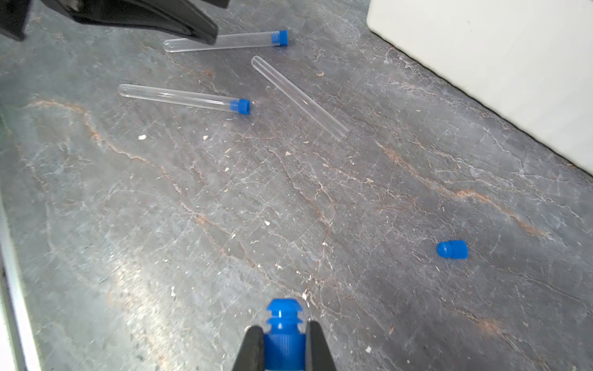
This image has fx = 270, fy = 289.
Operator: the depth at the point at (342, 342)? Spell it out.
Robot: Twenty-two centimetres.
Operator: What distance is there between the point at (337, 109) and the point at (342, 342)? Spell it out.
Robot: Twenty-three centimetres.
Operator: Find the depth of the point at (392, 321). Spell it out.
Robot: Twenty-three centimetres.
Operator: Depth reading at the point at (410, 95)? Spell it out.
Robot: Thirty-three centimetres.
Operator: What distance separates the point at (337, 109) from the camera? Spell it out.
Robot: Thirty-two centimetres.
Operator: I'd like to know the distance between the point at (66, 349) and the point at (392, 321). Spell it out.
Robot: Twenty-eight centimetres.
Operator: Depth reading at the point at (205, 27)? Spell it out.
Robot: Fifteen centimetres.
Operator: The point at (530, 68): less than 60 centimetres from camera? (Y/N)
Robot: Y.
